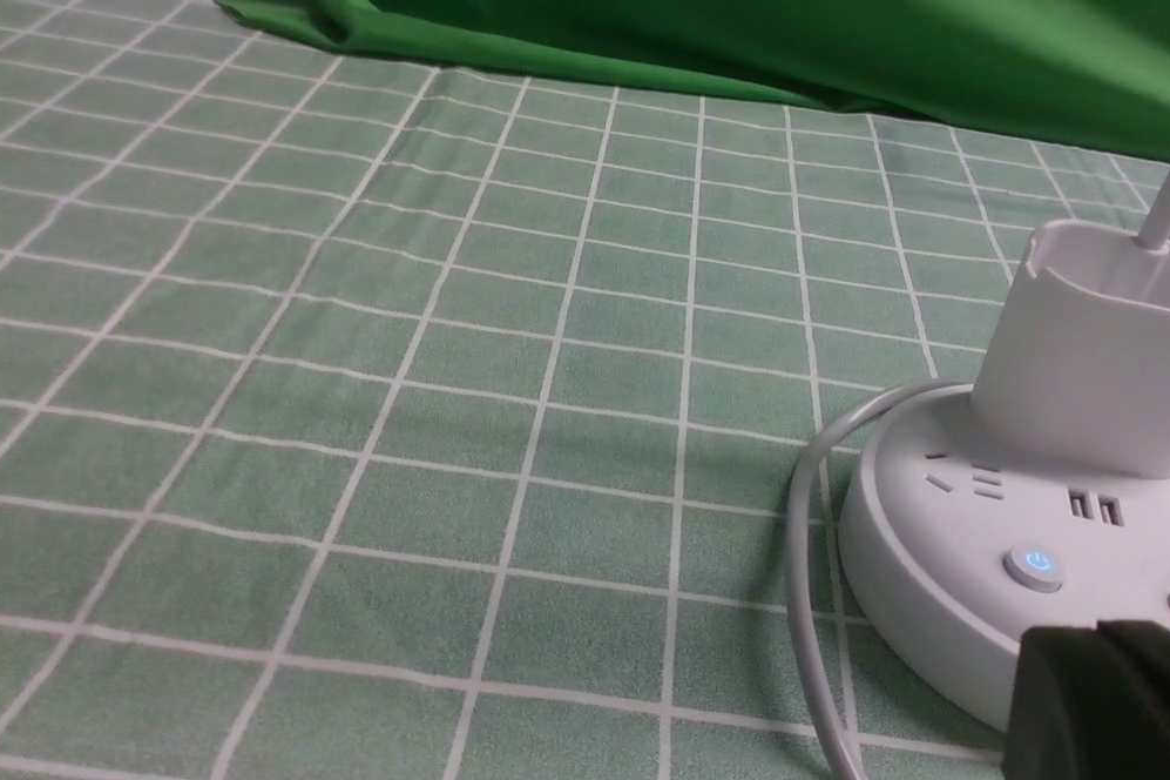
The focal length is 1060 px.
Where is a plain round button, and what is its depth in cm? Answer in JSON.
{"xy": [1034, 565], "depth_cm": 27.9}
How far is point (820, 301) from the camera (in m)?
0.45
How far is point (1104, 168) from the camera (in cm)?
60.8
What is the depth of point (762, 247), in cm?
47.7
